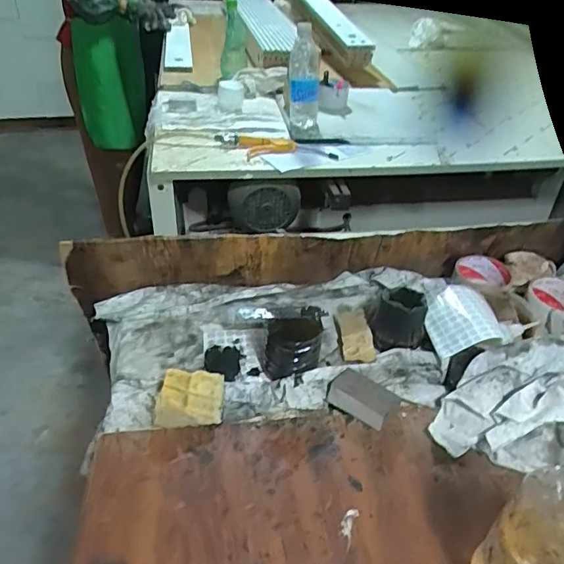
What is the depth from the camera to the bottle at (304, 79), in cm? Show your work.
Edge pixels: (304, 21), (302, 136)
Actual span parallel to the image plane: about 23.5 cm
Apparent span = sqrt((304 - 302)^2 + (136 - 21)^2) = 115 px
Focal length: about 510 px
Depth = focal length * actual span / apparent span = 510 * 23.5 / 115 = 104.2 cm
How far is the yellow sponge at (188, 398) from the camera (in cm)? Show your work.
Edge pixels: (155, 398), (222, 398)
Actual span parallel to the image plane: about 7.2 cm
Apparent span = 222 - 155 = 67 px
Depth = focal length * actual span / apparent span = 510 * 7.2 / 67 = 54.8 cm
